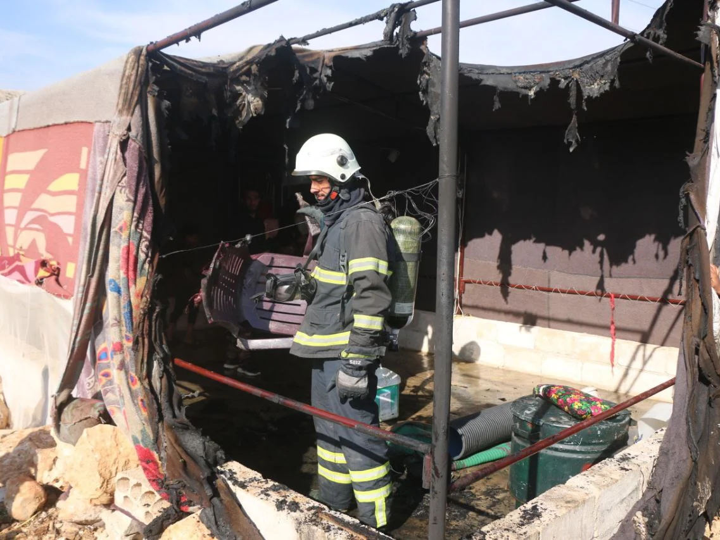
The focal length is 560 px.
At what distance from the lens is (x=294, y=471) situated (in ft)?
14.2

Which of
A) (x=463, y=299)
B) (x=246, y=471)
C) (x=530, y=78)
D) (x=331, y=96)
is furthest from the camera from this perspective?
(x=463, y=299)

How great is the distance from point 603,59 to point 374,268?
105 inches

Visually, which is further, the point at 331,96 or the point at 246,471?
the point at 331,96

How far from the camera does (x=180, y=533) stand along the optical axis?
10.1 ft

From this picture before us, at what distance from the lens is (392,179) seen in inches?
342

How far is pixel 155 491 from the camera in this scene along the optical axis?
3399 mm

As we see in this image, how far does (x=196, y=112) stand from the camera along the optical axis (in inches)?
178

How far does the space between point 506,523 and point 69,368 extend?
3.13 m

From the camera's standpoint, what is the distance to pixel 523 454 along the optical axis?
261 cm

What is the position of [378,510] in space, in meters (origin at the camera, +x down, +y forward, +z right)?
(1.39, 3.23, 0.11)

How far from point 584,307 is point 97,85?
5973 millimetres

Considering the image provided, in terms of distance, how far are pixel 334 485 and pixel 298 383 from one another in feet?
9.51

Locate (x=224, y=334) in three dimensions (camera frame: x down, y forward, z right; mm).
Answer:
(952, 8183, -1997)

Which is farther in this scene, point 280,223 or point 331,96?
point 280,223

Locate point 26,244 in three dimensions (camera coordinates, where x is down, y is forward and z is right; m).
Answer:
(-0.23, 5.03, -3.04)

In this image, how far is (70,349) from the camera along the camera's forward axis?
3.90m

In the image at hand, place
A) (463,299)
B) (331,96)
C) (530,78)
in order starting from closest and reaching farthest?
(530,78)
(331,96)
(463,299)

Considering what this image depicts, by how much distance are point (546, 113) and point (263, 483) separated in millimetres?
5316

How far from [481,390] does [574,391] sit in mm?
2400

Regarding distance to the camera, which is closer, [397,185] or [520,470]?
[520,470]

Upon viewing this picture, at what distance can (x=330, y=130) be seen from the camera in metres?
7.59

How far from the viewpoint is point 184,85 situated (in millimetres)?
4346
